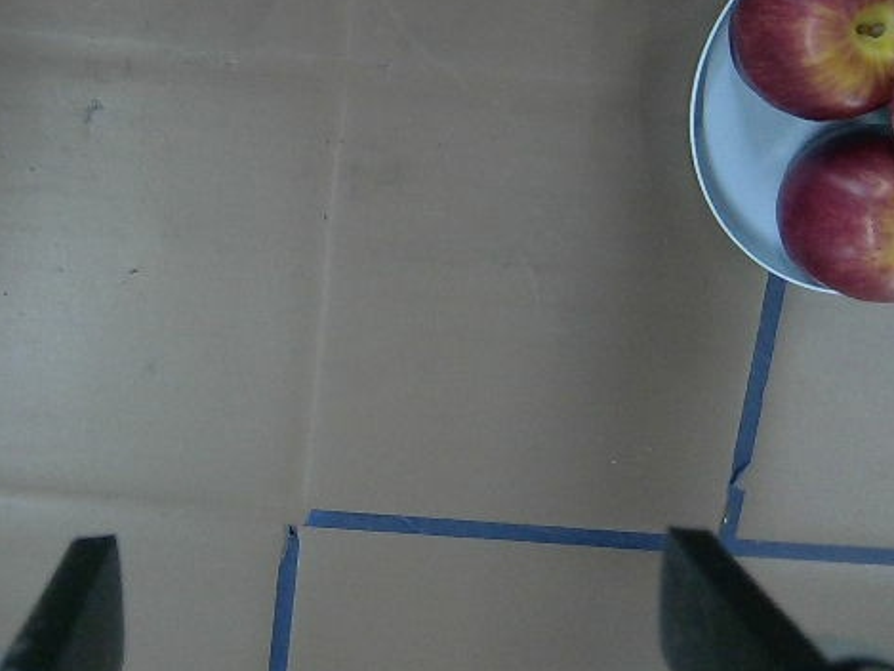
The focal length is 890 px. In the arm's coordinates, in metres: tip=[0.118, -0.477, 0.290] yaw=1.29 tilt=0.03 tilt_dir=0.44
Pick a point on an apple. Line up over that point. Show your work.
Apple: at (826, 25)
Where the gripper would land: (336, 277)
Error right in the picture ≈ 0.201 m
Error up in the picture ≈ 0.112 m
Picture right, in the arm's axes = (cos(yaw), sin(yaw)) = (cos(1.29), sin(1.29)) = (0.277, 0.961)
Picture up, in the arm's axes = (-sin(yaw), cos(yaw)) = (-0.961, 0.277)
Move = error right × picture right + error up × picture up = 0.201 × (0.277, 0.961) + 0.112 × (-0.961, 0.277) = (-0.052, 0.224) m
New position = tip + move = (0.118, -0.477) + (-0.052, 0.224) = (0.066, -0.253) m
Distance to move = √((-0.052)² + 0.224²) = 0.230 m
Lined up before moving (within 0.02 m)? 0.230 ≥ 0.02, so no
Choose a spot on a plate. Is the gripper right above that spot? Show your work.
Plate: at (746, 143)
Where the gripper would land: (336, 277)
Error right in the picture ≈ 0.204 m
Error up in the picture ≈ 0.063 m
Picture right, in the arm's axes = (cos(yaw), sin(yaw)) = (cos(1.29), sin(1.29)) = (0.277, 0.961)
Picture up, in the arm's axes = (-sin(yaw), cos(yaw)) = (-0.961, 0.277)
Move = error right × picture right + error up × picture up = 0.204 × (0.277, 0.961) + 0.063 × (-0.961, 0.277) = (-0.004, 0.213) m
New position = tip + move = (0.118, -0.477) + (-0.004, 0.213) = (0.114, -0.264) m
Distance to move = √((-0.004)² + 0.213²) = 0.213 m
Lined up (within 0.02 m)? 0.213 ≥ 0.02, so no
